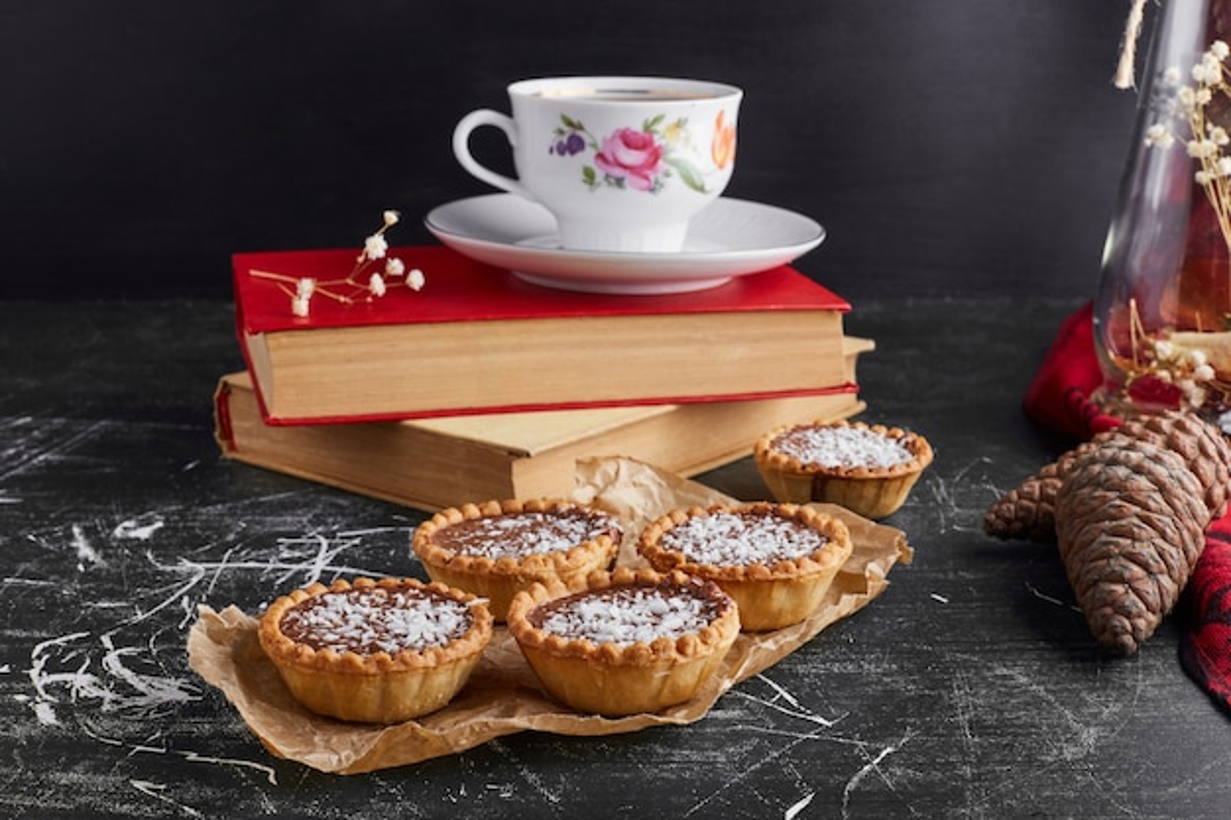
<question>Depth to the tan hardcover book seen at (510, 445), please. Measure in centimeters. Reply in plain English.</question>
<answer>The tan hardcover book seen at (510, 445) sits about 87.9 centimeters away.</answer>
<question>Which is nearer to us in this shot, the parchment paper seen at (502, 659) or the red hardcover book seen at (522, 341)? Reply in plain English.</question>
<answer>That would be the parchment paper.</answer>
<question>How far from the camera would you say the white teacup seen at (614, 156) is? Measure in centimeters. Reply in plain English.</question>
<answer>The depth is 95.0 centimeters.</answer>
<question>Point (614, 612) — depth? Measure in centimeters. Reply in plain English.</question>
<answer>76.4 centimeters.</answer>
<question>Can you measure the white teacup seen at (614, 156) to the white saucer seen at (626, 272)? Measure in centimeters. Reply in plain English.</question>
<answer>Close to 4.6 centimeters.</answer>
